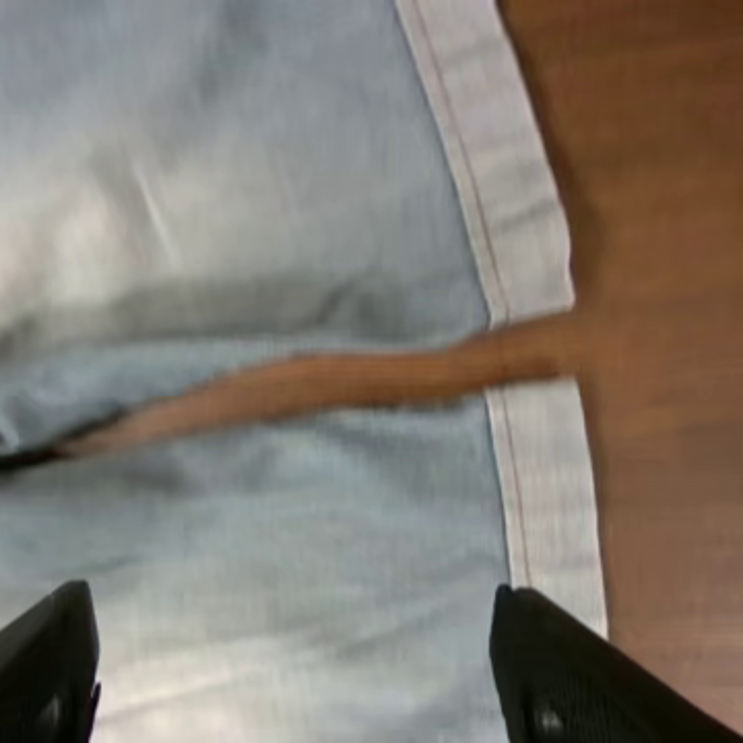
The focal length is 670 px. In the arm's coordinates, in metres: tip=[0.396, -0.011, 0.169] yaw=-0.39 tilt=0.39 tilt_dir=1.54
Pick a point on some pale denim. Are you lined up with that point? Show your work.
Pale denim: at (34, 207)
Where the gripper would land: (375, 429)
Error right in the picture ≈ -0.150 m
Error up in the picture ≈ 0.093 m
Picture right, in the arm's axes = (cos(yaw), sin(yaw)) = (cos(-0.39), sin(-0.39)) = (0.925, -0.380)
Picture up, in the arm's axes = (-sin(yaw), cos(yaw)) = (0.380, 0.925)
Move = error right · picture right + error up · picture up = -0.150 · (0.925, -0.380) + 0.093 · (0.380, 0.925) = (-0.103, 0.143) m
Target = tip + move = (0.396, -0.011) + (-0.103, 0.143) = (0.293, 0.132) m
Distance to move = √((-0.103)² + 0.143²) = 0.176 m
Lined up (within 0.02 m)? 0.176 ≥ 0.02, so no
